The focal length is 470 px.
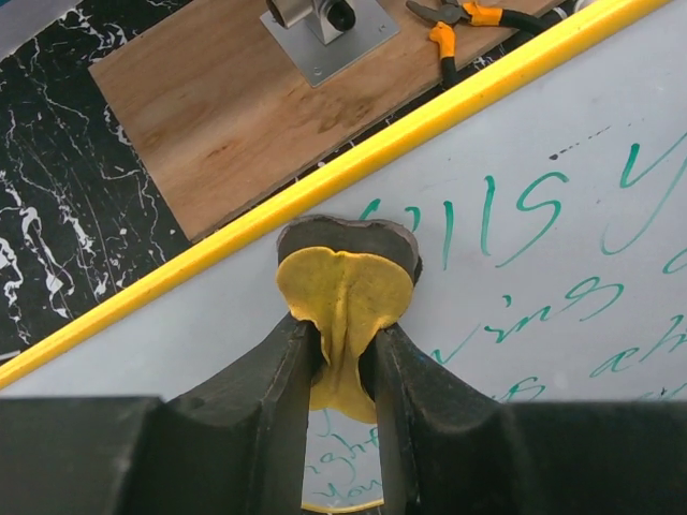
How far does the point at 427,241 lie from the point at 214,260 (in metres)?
0.061

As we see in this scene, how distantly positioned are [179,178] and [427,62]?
0.829ft

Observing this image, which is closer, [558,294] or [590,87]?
[590,87]

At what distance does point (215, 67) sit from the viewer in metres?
0.452

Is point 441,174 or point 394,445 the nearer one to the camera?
point 394,445

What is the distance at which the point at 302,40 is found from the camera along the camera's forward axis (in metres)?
0.445

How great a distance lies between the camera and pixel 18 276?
43.7cm

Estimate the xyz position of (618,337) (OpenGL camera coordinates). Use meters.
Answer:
(0.113, -0.033, -0.187)

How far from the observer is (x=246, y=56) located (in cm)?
45.0

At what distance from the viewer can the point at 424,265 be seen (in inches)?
5.53

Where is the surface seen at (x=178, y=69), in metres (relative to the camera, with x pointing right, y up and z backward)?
(-0.162, 0.185, -0.457)

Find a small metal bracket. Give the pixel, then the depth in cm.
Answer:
(325,27), 41.4 cm

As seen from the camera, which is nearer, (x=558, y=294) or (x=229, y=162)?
(x=558, y=294)

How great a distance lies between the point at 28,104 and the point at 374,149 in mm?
520

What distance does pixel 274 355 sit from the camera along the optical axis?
0.102 meters

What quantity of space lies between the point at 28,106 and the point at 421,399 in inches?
22.02

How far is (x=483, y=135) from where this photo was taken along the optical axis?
0.354 feet

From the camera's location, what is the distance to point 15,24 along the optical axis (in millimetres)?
490

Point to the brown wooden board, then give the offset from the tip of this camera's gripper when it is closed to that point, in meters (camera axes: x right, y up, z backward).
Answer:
(213, 97), offset (-0.124, 0.172, -0.295)
